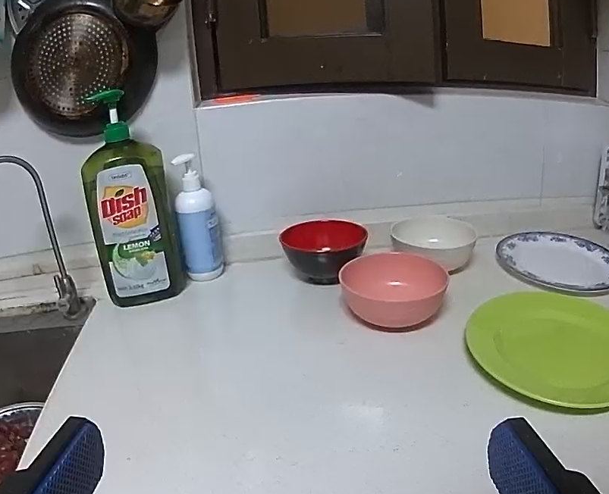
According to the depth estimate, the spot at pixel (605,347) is 44 centimetres from the camera.
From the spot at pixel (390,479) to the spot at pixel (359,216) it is 48 centimetres.
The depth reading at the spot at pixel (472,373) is 44 centimetres.
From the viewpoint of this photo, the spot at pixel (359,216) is 74 centimetres away.
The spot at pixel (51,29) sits 53 centimetres from the camera.
